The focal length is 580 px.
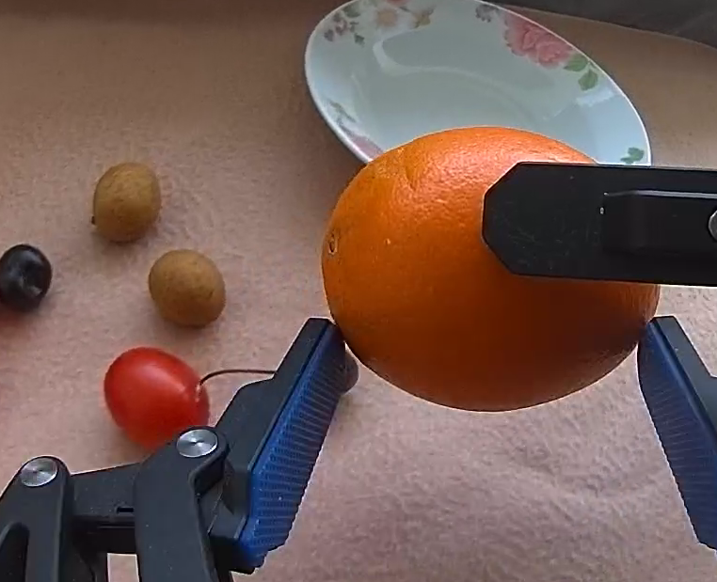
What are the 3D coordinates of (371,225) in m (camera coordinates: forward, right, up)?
(0.109, 0.002, 0.012)

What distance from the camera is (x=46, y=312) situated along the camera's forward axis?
19.0cm

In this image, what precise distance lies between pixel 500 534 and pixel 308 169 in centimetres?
16.7

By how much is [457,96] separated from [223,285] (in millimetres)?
172

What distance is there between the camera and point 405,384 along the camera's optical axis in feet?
0.391

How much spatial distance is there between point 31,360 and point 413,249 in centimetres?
15.0

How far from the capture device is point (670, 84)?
36.0 cm

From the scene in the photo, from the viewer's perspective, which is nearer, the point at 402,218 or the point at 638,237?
the point at 638,237

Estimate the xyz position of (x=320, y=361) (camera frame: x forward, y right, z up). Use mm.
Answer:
(114, -8, -14)

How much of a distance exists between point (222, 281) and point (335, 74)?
0.121 metres

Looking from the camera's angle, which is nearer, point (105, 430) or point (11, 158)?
point (105, 430)

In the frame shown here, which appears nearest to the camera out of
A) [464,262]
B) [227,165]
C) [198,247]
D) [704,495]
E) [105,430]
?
[704,495]

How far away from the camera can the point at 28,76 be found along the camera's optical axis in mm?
244

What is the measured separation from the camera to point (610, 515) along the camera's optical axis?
0.179 meters

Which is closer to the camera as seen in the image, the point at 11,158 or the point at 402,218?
the point at 402,218

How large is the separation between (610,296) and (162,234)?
17.2 cm

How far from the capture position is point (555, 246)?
0.087 metres

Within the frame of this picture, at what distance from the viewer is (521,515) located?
0.177 meters

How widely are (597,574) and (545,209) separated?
0.144 meters

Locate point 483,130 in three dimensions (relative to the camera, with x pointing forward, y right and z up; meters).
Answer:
(0.114, 0.025, 0.033)

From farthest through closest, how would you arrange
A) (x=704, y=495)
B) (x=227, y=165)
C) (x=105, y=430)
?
(x=227, y=165) → (x=105, y=430) → (x=704, y=495)

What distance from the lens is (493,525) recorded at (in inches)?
6.88

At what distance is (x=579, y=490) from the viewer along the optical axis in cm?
18.6
